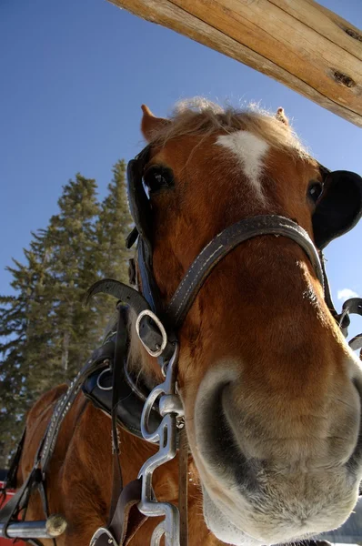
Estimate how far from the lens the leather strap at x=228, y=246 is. ~52.3 centimetres.
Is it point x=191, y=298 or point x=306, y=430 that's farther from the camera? Point x=191, y=298.
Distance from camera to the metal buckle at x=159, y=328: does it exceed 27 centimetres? Yes.
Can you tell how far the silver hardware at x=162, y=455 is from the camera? ~53.1 centimetres.
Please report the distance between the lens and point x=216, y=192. ~57.9 centimetres.
